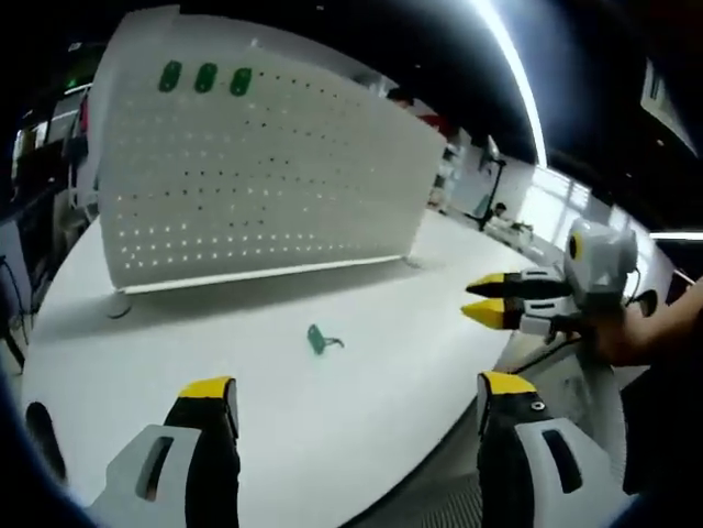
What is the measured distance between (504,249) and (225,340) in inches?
69.92

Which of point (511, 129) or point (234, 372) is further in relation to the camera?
point (511, 129)

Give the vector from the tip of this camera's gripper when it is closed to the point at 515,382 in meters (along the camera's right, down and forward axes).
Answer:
(0.079, 0.003, -0.043)

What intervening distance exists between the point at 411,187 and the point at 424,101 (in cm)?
397.4

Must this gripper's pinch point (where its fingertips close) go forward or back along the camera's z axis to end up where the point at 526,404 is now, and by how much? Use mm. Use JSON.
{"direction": "back", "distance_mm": 60}

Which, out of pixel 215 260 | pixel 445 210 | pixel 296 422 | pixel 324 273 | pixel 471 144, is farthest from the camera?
pixel 471 144

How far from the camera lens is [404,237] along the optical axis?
2.077ft

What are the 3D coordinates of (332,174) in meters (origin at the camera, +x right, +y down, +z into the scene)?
(-0.040, -0.167, 0.389)

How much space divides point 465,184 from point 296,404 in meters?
5.37

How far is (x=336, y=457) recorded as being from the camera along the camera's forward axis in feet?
0.55

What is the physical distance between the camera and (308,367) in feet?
0.85

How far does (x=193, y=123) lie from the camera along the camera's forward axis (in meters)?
0.20

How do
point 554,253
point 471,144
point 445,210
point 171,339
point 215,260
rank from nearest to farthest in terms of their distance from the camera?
1. point 171,339
2. point 215,260
3. point 445,210
4. point 554,253
5. point 471,144

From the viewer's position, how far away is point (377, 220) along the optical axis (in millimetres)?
525

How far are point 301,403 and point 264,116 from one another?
0.37 metres

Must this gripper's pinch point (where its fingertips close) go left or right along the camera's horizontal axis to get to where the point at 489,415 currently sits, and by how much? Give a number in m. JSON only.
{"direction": "right", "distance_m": 0.055}

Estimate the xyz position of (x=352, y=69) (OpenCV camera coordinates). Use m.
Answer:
(-0.040, -2.769, 2.380)

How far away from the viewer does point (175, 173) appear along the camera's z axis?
223mm

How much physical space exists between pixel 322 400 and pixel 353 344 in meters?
0.10

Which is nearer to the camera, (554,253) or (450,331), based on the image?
(450,331)

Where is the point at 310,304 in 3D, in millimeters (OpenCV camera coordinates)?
(-72, 57, 373)

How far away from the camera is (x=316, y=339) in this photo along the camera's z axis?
0.29 m

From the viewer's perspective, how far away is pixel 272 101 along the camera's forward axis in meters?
0.26

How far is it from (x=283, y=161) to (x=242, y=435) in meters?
0.36

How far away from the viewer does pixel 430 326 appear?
40.0cm

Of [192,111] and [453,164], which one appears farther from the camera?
[453,164]

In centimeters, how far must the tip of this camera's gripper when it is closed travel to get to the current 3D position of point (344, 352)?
18.3
